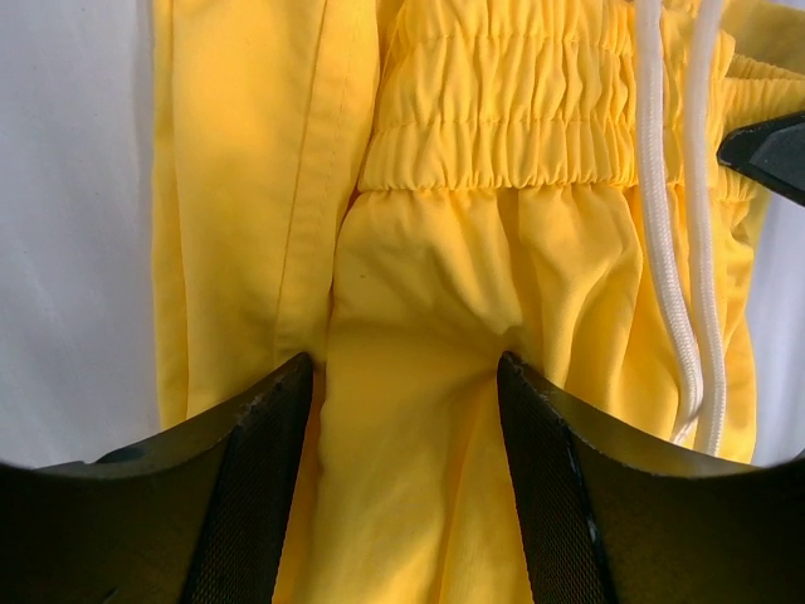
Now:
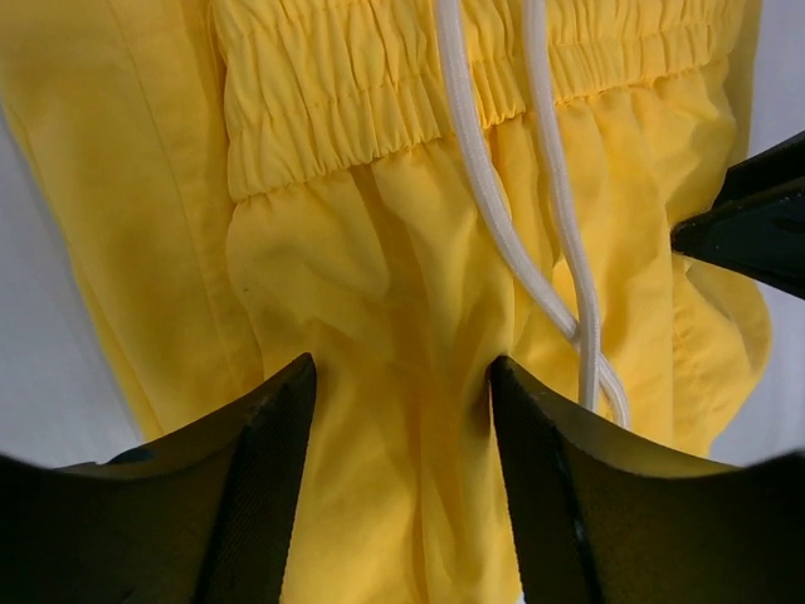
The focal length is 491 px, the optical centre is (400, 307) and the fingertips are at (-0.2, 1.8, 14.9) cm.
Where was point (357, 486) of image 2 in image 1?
[401, 506]
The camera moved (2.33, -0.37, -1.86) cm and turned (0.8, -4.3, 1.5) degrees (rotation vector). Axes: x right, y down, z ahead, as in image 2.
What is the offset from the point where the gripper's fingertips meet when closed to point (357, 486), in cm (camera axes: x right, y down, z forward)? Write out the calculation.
Match in image 1: (401, 506)
Lens distortion: small
Corrected for the turn = (401, 506) rotated by (-0.8, 4.3, -1.5) degrees = (443, 514)
Shift in x = 443 - 357 = 86 px
Pixels from centre = 443 - 400 = 43 px
Depth = (focal length × move right - pixels from centre × move ahead) / shift = (491 × 2.33 - 43 × (-1.86)) / 86 = (1144.03 - (-79.98)) / 86 = 1224.01 / 86 = 14.2 cm
Right of the camera = (x - centre x) × depth / focal length = (357 - 400) × 14.2 / 491 = -1.2 cm
Down from the camera = (y - centre y) × depth / focal length = (486 - 307) × 14.2 / 491 = 5.2 cm
From the fingertips = (right, down, depth) - fingertips = (-1.2, 5.2, 14.2) - (-0.2, 1.8, 14.9) = (-1.0, 3.4, -0.7) cm
Between the fingers? maybe
